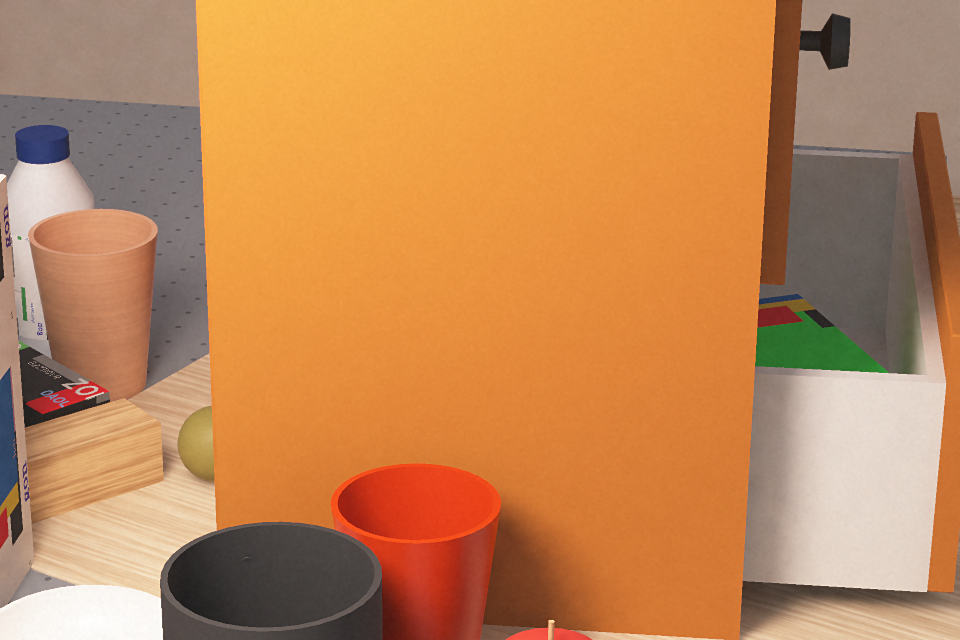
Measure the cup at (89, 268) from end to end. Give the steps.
Physical size ≈ 9.6 cm
Edge pixels: (82, 375), (94, 209)
Size in pixels = sqrt((94 - 82)^2 + (375 - 209)^2) = 166 px
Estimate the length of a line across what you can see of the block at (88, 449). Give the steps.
Physical size ≈ 4.8 cm
Edge pixels: (78, 412), (103, 499)
Size in pixels = sqrt((103 - 78)^2 + (499 - 412)^2) = 91 px
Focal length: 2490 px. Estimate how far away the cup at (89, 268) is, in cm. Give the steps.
Depth = focal length * physical size / size in pixels = 2490 * 9.6 / 166 = 144.0 cm
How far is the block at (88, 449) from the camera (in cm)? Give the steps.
Depth = focal length * physical size / size in pixels = 2490 * 4.8 / 91 = 131.3 cm
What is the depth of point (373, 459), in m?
1.142
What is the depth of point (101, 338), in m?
1.367
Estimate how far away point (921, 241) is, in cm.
128.3
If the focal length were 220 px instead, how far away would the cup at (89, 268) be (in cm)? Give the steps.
Depth = focal length * physical size / size in pixels = 220 * 9.6 / 166 = 12.7 cm
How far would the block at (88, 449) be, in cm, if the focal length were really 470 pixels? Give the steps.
Depth = focal length * physical size / size in pixels = 470 * 4.8 / 91 = 24.8 cm
